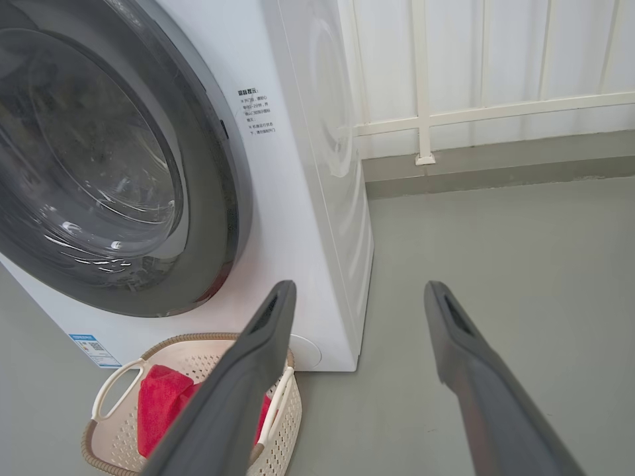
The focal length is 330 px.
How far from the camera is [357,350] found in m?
0.62

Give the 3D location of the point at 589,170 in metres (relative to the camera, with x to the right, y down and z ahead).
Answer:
(0.938, -0.236, 1.049)

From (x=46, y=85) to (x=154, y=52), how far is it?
0.730 feet

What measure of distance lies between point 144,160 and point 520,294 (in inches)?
30.38

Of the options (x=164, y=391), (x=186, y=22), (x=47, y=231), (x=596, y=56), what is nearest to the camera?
(x=186, y=22)

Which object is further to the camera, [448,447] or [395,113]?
[395,113]

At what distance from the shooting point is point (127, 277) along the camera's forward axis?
0.53 m

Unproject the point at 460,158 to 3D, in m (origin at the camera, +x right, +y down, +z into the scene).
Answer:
(0.567, -0.316, 1.282)

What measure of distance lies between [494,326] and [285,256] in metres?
0.47

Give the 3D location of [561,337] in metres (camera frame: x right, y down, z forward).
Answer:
(0.473, 0.193, 0.576)

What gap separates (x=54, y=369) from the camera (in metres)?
0.85

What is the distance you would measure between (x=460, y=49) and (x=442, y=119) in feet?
0.78

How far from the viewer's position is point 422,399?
0.54m

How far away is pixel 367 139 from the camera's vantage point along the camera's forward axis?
1.40 m

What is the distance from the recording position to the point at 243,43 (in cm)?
34.4

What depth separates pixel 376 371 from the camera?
0.61m

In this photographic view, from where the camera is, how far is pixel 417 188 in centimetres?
123.6

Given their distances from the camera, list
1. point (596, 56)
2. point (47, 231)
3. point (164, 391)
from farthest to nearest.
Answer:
point (596, 56)
point (47, 231)
point (164, 391)

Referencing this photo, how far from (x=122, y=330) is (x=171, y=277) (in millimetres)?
265

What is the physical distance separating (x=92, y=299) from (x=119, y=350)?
19.6cm

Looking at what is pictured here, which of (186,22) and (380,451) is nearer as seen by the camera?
(186,22)

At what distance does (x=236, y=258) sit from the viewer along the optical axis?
17.80 inches
